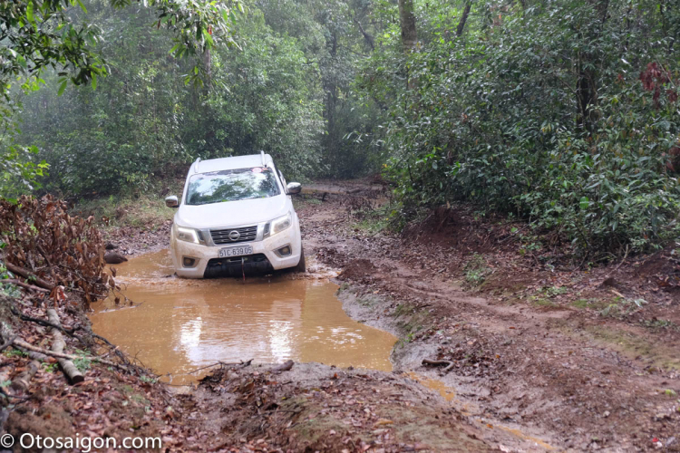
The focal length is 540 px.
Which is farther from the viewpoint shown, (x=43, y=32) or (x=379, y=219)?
(x=379, y=219)

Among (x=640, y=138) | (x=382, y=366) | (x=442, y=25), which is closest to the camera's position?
(x=382, y=366)

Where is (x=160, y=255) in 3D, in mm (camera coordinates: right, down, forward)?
(-3934, 644, 11812)

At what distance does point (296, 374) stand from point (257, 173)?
18.4 ft

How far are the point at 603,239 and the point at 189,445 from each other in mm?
5929

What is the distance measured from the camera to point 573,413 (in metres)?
3.66

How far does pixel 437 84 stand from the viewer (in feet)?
36.0

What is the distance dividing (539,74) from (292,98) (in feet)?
45.5

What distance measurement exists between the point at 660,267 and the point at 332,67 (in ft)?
87.0

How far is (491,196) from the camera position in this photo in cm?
980

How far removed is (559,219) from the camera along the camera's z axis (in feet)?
25.1

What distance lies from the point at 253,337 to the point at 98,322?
6.97 feet

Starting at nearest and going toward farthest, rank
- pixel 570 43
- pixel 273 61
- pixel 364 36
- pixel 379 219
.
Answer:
1. pixel 570 43
2. pixel 379 219
3. pixel 273 61
4. pixel 364 36

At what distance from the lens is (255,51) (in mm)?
20594

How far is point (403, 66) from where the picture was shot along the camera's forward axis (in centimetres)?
1326

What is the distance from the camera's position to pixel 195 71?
5973 millimetres

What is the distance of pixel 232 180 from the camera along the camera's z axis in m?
9.41

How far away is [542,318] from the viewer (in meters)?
5.66

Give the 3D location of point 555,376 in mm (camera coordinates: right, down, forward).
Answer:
(1679, 1170, 4215)

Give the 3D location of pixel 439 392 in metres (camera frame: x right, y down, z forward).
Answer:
(0.80, 1.34, 4.35)

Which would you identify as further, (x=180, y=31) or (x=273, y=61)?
(x=273, y=61)

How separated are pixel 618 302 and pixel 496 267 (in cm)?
217

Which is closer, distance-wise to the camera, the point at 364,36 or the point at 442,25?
the point at 442,25
